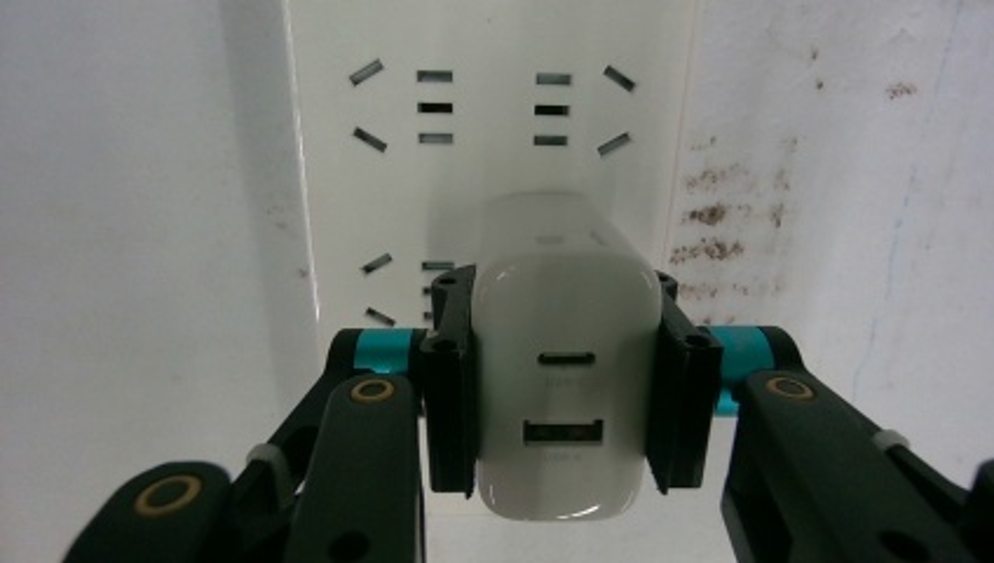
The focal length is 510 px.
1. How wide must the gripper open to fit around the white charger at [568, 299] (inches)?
1.1 in.
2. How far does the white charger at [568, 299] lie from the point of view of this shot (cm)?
8.0 cm.
